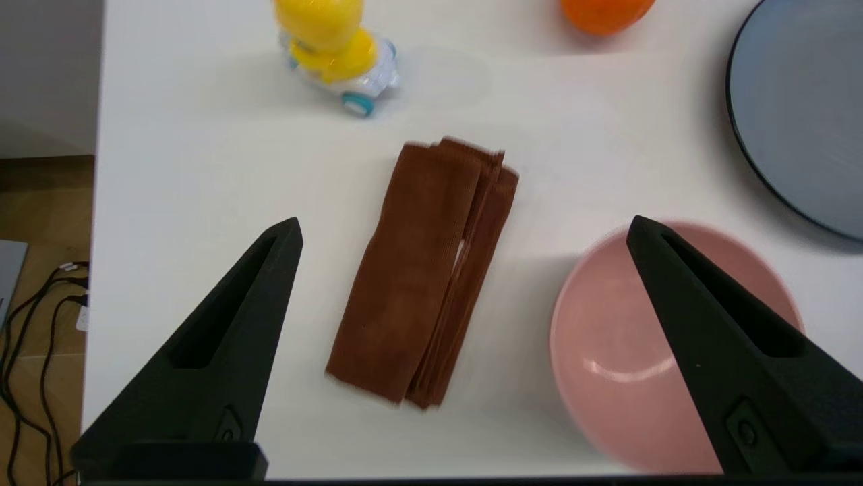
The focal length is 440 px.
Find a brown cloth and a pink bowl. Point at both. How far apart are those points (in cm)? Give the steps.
Brown cloth: at (450, 191), depth: about 29.2 cm
Pink bowl: at (624, 393), depth: about 30.0 cm
Gap in the image plane: about 18.4 cm
Depth gap = 30.0 - 29.2 = 0.8 cm
Total distance = sqrt(gap in the image plane^2 + depth gap^2) = sqrt(18.4^2 + 0.8^2) = 18.4 cm
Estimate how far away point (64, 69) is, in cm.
63.2
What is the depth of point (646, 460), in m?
0.254
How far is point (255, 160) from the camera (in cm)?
34.0
